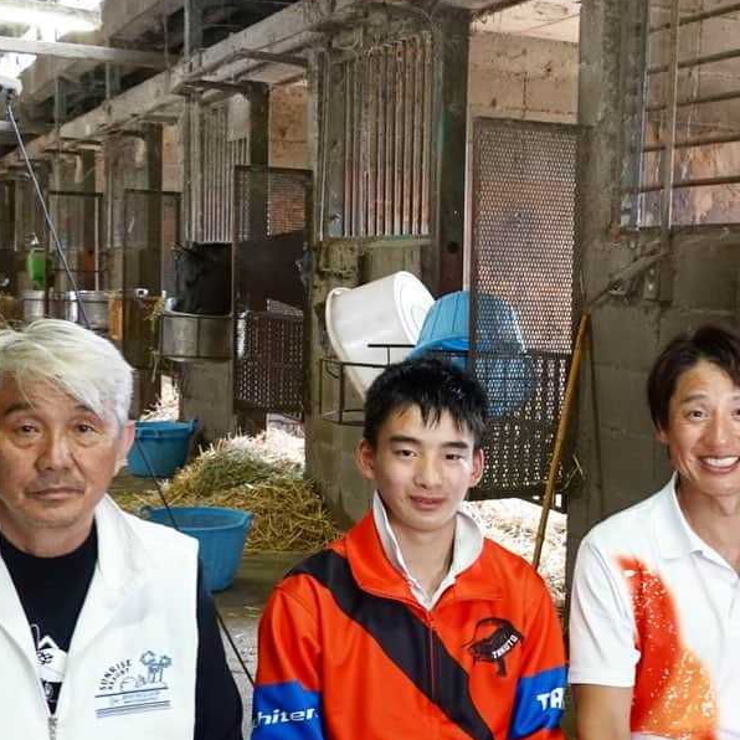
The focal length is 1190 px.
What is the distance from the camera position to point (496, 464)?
15.1 feet

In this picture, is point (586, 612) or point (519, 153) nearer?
point (586, 612)

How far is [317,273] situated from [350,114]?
877 mm

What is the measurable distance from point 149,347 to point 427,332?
16.7 ft

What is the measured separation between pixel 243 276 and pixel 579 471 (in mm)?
2703

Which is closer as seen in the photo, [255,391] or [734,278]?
[734,278]

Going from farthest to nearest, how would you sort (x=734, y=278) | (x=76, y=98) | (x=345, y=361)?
(x=76, y=98), (x=345, y=361), (x=734, y=278)

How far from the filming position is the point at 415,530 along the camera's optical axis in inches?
67.8

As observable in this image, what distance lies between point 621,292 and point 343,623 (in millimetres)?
3006

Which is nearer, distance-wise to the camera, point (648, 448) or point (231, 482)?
point (648, 448)

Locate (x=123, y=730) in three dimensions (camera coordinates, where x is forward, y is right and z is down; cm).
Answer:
(147, -31, 45)

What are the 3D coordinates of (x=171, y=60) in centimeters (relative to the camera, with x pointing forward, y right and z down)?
(926, -150, -234)

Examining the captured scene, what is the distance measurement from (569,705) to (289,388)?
3473 mm

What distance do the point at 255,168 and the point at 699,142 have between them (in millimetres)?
3098

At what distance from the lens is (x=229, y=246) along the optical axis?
7.33m

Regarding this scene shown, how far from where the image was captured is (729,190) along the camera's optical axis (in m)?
6.24

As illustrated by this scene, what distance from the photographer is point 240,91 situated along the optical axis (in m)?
8.01

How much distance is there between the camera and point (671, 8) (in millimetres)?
4169

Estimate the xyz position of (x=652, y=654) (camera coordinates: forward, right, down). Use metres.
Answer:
(1.71, 0.42, 0.42)

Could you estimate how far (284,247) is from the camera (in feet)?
22.3

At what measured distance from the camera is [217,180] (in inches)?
346

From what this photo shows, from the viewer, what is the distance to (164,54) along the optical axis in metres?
9.42

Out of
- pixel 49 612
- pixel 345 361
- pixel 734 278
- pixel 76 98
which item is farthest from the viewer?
pixel 76 98
